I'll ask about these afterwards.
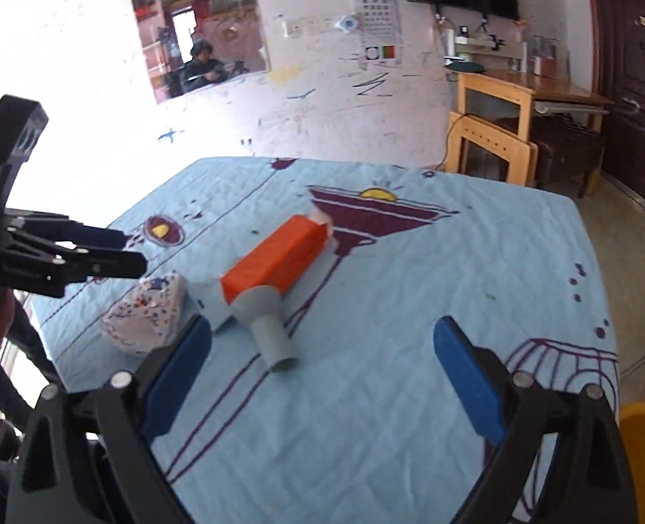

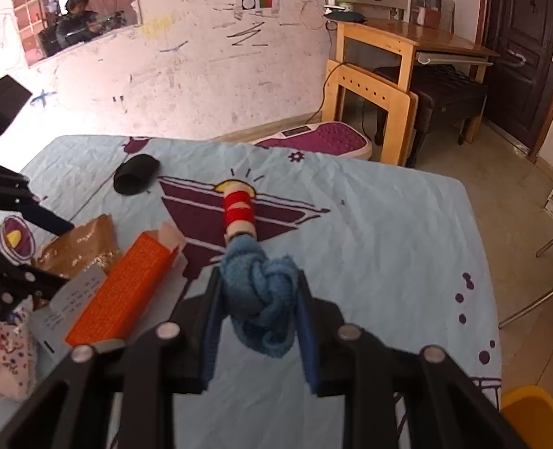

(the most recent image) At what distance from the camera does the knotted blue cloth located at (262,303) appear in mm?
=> 104
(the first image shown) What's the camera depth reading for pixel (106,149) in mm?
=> 1125
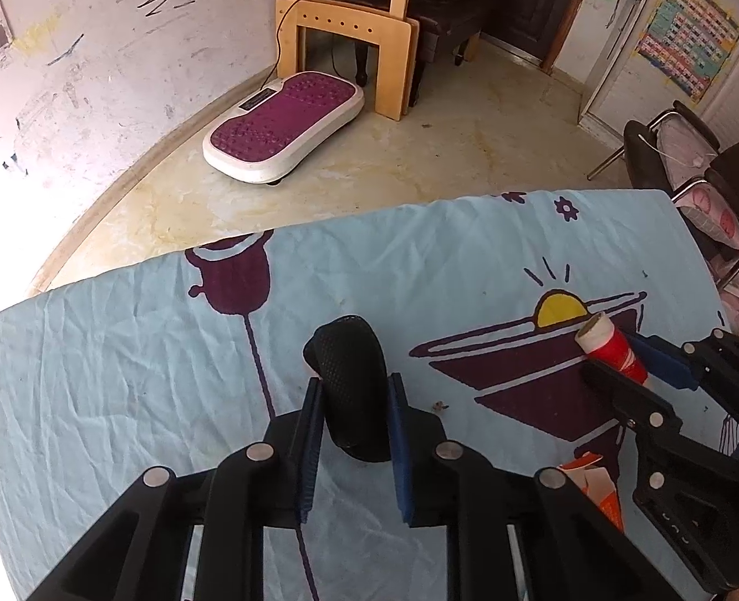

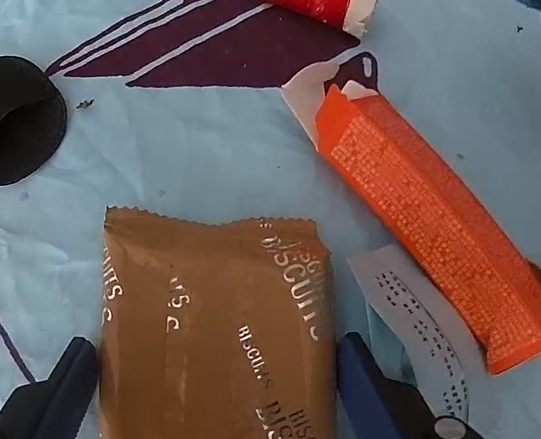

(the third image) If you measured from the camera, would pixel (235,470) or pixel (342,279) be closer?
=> pixel (235,470)
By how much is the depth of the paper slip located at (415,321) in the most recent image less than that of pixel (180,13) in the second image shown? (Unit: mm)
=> 896
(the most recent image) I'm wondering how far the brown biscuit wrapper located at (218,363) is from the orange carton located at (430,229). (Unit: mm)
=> 72
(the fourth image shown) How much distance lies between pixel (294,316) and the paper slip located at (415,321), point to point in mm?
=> 33
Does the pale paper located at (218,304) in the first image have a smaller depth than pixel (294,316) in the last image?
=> no
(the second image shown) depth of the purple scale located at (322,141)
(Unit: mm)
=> 1449
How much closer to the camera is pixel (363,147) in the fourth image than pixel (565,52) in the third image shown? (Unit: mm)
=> 1507
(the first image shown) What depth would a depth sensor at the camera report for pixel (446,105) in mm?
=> 1473
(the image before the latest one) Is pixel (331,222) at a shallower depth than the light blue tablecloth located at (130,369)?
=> no
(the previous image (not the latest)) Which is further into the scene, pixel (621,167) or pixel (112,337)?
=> pixel (621,167)
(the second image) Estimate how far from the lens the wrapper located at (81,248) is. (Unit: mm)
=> 192
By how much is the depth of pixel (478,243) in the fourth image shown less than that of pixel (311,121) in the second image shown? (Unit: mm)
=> 1661
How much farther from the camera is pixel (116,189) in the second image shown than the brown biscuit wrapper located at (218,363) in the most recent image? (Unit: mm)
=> 146
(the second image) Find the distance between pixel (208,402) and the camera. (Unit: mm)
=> 135
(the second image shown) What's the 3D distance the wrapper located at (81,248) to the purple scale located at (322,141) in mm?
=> 1397
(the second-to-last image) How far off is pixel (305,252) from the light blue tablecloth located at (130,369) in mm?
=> 99
